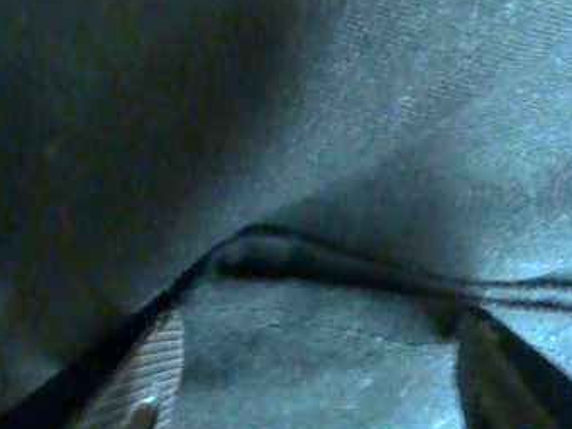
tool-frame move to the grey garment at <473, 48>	2 cm to the right, 5 cm up and 1 cm forward
